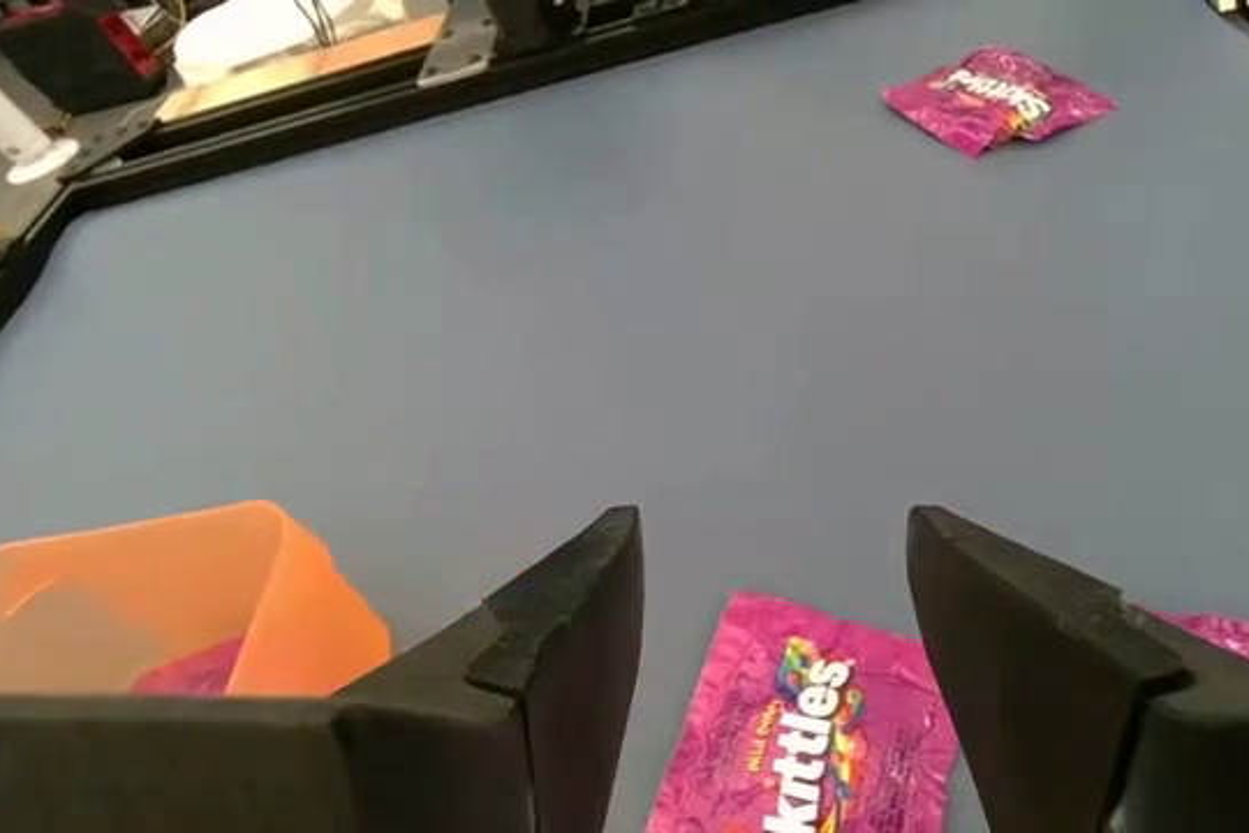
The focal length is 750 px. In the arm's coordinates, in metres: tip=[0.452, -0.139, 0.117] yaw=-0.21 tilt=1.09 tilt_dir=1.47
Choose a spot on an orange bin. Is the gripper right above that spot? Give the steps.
Orange bin: pixel (95, 602)
Where the gripper would land: (843, 786)
Error right in the picture ~ -0.239 m
Error up in the picture ~ 0.063 m
Picture right, in the arm's axes = (cos(yaw), sin(yaw)) = (cos(-0.21), sin(-0.21)) = (0.978, -0.208)
Picture up, in the arm's axes = (-sin(yaw), cos(yaw)) = (0.208, 0.978)
Move = error right * picture right + error up * picture up = -0.239 * (0.978, -0.208) + 0.063 * (0.208, 0.978) = (-0.221, 0.111) m
New position = tip + move = (0.452, -0.139) + (-0.221, 0.111) = (0.231, -0.028) m
Length of the move = sqrt((-0.221)**2 + 0.111**2) = 0.247 m
Lined up (within 0.02 m)? 0.247 >= 0.02, so no
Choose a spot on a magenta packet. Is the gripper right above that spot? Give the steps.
Magenta packet: pixel (817, 750)
Where the gripper would land: (843, 786)
Error right in the picture ~ -0.006 m
Error up in the picture ~ 0.009 m
Picture right, in the arm's axes = (cos(yaw), sin(yaw)) = (cos(-0.21), sin(-0.21)) = (0.978, -0.208)
Picture up, in the arm's axes = (-sin(yaw), cos(yaw)) = (0.208, 0.978)
Move = error right * picture right + error up * picture up = -0.006 * (0.978, -0.208) + 0.009 * (0.208, 0.978) = (-0.004, 0.010) m
New position = tip + move = (0.452, -0.139) + (-0.004, 0.010) = (0.448, -0.129) m
Length of the move = sqrt((-0.004)**2 + 0.010**2) = 0.011 m
Lined up (within 0.02 m)? 0.011 < 0.02, so yes
